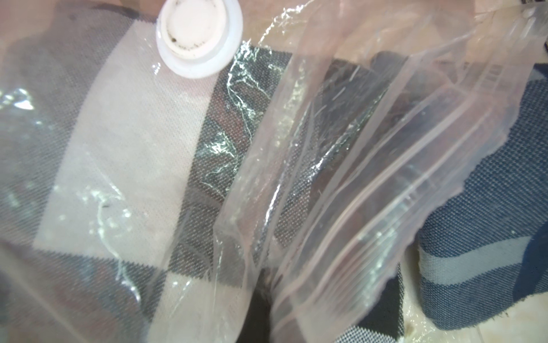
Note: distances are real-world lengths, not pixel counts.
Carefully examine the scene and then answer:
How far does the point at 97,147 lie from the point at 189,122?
0.05 m

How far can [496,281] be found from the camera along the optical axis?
11.9 cm

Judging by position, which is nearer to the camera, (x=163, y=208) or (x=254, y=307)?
(x=254, y=307)

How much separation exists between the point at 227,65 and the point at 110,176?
0.09 metres

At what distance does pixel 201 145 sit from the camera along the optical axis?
107mm

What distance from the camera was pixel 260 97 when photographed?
10.9 cm

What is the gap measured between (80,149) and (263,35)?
4.57 inches

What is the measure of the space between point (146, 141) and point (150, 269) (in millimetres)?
66

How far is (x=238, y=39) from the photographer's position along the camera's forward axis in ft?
0.36

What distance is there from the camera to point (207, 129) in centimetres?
10.7

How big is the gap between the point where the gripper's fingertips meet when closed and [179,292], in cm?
5.6

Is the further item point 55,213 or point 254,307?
point 55,213

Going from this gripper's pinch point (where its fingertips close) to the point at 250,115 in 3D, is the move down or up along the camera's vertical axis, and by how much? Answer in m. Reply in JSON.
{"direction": "up", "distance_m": 0.079}

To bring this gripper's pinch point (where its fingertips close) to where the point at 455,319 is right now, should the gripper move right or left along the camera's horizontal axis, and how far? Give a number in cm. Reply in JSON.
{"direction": "right", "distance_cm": 12.9}

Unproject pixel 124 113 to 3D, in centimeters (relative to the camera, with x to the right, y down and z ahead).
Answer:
(-8.3, -2.9, 10.7)

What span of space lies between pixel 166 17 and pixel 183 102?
0.04 meters

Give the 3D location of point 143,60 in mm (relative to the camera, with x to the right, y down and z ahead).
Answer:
(-75, -59, 111)

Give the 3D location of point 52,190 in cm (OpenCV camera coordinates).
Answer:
(-11.1, 1.0, 9.6)

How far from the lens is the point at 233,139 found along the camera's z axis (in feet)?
0.35

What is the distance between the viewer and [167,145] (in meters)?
0.11

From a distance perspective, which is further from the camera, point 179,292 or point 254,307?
point 179,292

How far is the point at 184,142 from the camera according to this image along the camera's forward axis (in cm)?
10.7

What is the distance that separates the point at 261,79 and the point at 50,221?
128mm

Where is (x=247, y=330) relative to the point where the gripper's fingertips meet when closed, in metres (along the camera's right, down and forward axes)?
(-0.008, -0.003, -0.035)

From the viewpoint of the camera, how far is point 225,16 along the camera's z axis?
0.347 feet
